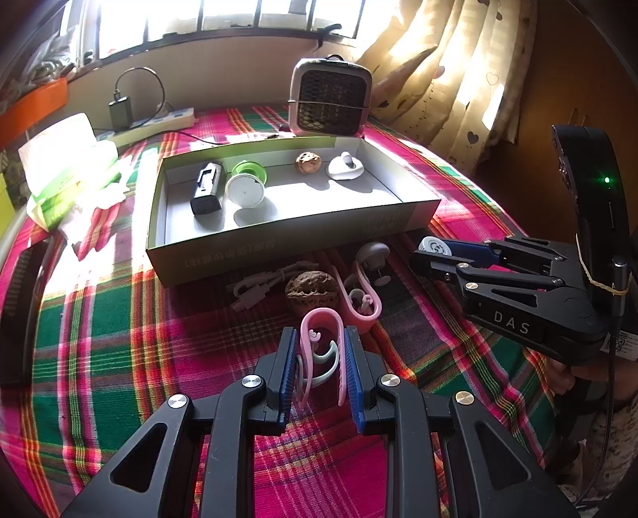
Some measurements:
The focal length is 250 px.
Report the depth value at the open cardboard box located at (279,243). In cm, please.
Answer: The open cardboard box located at (279,243) sits about 15.9cm away.
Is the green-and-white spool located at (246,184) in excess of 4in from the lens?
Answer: yes
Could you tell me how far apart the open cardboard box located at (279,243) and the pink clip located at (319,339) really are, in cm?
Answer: It's about 7.2cm.
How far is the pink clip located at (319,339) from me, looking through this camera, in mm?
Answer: The depth is 115mm.
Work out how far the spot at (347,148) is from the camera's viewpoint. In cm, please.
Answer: About 28.3cm.
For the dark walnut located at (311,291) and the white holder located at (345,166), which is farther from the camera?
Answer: The white holder, it's more distant.
